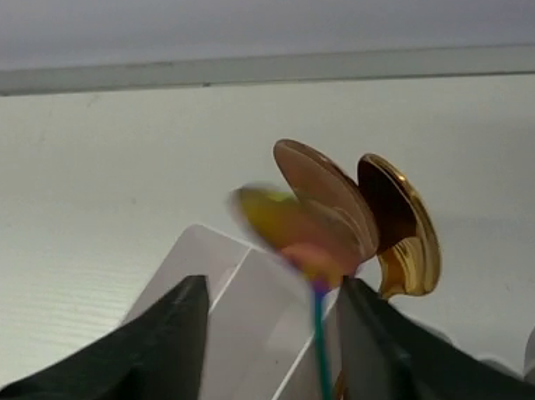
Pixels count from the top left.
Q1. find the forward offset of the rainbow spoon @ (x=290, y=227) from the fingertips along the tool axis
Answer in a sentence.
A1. To be level with the rainbow spoon @ (x=290, y=227), the gripper must still advance 0.020 m.

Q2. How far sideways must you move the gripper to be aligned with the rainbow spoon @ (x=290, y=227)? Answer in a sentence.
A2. The off-center distance of the rainbow spoon @ (x=290, y=227) from the gripper centerline is 0.005 m right.

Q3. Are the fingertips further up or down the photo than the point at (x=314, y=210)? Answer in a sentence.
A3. In the photo, the fingertips appear further down.

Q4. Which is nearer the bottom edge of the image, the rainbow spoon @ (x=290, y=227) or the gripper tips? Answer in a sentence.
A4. The gripper tips are closer to the bottom edge than the rainbow spoon @ (x=290, y=227).

